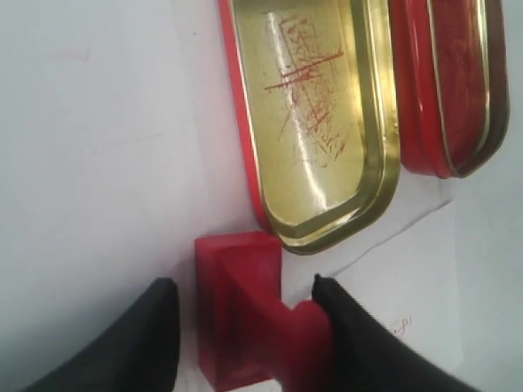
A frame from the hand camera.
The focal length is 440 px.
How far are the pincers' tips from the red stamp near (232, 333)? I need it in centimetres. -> about 0.7 centimetres
